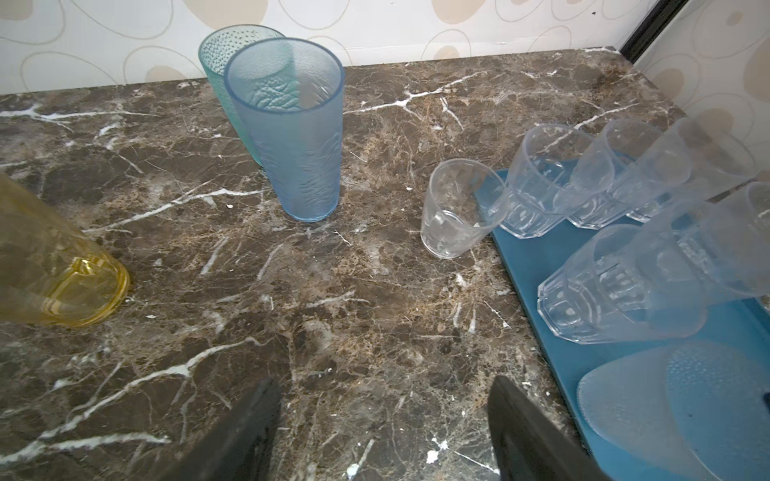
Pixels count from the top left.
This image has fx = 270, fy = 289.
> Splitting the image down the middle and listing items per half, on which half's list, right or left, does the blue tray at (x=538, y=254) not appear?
left
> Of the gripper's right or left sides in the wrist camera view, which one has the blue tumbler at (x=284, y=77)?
left
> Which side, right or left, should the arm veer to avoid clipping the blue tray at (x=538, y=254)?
left
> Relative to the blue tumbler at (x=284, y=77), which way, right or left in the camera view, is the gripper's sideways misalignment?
right
